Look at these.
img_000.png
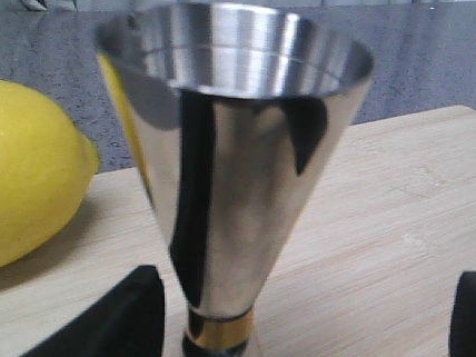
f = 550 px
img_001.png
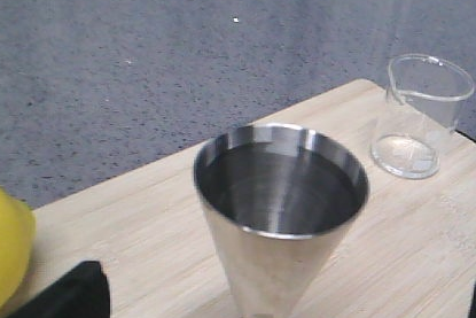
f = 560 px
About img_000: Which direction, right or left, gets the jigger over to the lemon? left
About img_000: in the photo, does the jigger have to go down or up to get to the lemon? down
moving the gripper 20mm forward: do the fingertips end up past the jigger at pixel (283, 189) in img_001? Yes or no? No
